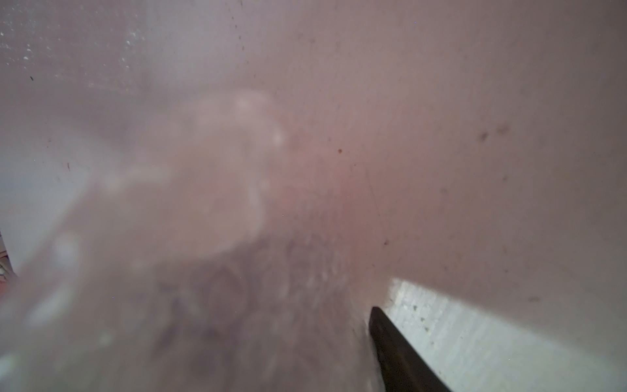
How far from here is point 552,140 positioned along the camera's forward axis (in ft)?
0.244

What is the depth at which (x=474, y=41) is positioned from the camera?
0.077 m

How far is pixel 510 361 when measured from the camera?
0.309 ft

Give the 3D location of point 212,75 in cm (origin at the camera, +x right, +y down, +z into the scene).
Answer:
(-5.2, -6.3, 12.4)

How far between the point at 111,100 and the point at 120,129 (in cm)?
2.1

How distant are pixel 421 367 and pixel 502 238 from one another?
58 mm

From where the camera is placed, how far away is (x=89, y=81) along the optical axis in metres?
0.173

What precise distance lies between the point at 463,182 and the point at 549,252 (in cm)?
3.7

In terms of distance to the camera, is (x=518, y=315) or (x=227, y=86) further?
(x=227, y=86)

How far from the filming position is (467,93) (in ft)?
0.265

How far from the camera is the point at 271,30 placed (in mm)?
105

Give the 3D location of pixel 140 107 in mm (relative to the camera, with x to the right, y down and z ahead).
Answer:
(-116, -58, 155)

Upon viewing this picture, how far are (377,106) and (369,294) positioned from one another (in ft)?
0.283

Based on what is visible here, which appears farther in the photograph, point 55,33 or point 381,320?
point 55,33

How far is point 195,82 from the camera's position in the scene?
12.9 centimetres

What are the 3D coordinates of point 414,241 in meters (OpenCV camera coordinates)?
(0.049, 0.019, 0.099)

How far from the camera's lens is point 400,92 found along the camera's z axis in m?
0.089

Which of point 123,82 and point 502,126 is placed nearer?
point 502,126

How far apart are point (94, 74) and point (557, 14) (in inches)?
10.37

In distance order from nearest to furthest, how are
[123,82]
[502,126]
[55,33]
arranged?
[502,126]
[123,82]
[55,33]

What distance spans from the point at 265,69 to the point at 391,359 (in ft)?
0.411

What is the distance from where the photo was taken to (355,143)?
0.329 feet

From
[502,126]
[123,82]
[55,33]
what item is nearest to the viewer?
[502,126]
